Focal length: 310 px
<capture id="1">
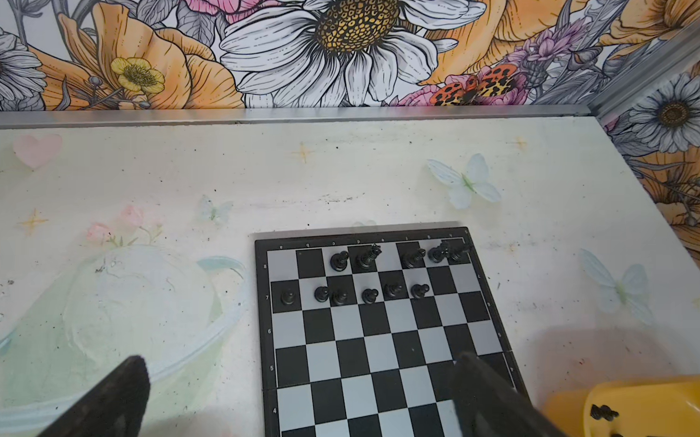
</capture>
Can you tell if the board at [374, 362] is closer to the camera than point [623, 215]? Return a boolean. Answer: true
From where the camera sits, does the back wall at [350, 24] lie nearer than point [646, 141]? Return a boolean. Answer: true
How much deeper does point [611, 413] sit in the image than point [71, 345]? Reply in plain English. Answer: It's 0.134 meters deeper.
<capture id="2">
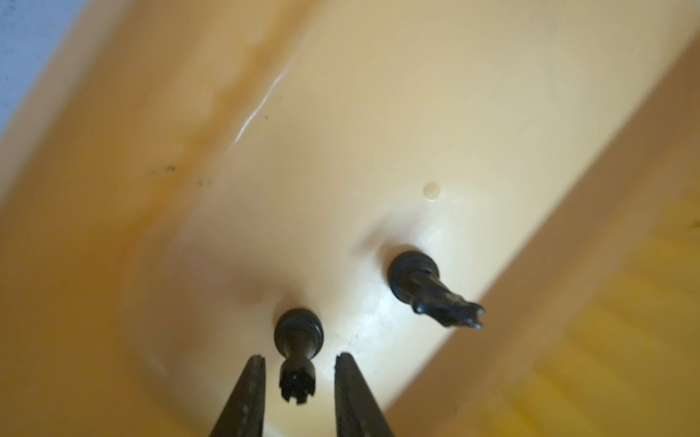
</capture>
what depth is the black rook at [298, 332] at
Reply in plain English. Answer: It's about 0.112 meters away.
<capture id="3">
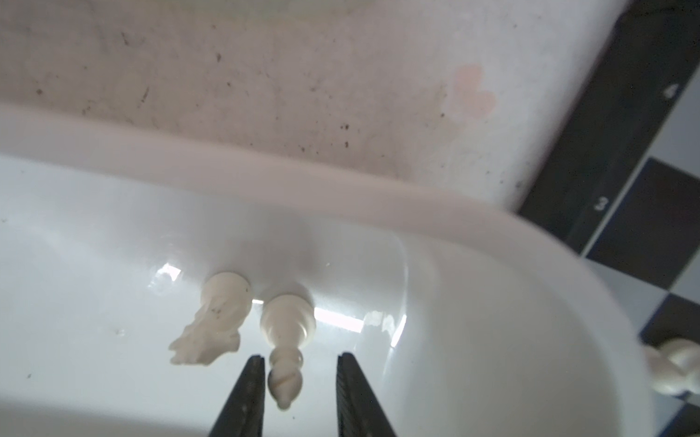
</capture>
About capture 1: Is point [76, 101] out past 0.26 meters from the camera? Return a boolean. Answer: true
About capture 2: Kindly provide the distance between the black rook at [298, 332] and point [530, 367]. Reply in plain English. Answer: Around 0.092 meters, point to point.
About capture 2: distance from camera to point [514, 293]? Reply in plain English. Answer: Looks like 0.138 meters.
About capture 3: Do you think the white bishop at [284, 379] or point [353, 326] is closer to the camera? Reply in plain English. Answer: Looks like the white bishop at [284, 379].
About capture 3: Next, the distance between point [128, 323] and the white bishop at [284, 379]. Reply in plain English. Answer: Roughly 0.067 meters.
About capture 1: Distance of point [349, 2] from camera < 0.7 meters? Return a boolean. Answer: true
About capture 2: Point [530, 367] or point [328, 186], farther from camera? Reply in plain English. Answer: Point [530, 367], by depth.
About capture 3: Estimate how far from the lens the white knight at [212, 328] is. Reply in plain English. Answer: 0.090 meters or so.
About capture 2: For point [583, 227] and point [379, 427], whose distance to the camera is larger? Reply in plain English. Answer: I'd go with point [583, 227].
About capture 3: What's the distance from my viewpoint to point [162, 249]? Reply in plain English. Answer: It's 0.102 meters away.
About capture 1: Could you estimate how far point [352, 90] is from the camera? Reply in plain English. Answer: Maybe 0.496 meters.
